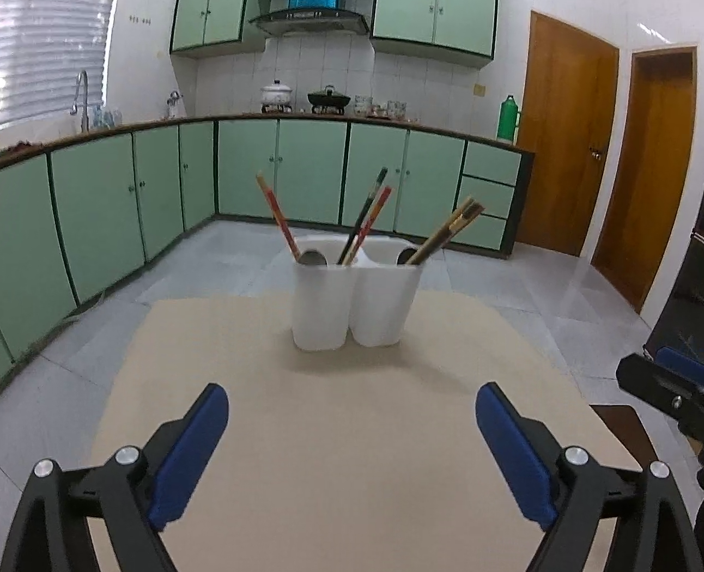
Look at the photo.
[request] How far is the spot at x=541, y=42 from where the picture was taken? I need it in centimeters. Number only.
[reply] 182.9
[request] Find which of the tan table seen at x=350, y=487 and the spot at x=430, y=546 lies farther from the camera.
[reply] tan table seen at x=350, y=487
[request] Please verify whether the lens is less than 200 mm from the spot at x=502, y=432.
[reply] Yes.
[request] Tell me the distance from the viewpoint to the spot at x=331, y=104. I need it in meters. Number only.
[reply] 2.098
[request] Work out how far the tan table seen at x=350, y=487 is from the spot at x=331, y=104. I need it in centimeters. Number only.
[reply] 234.8
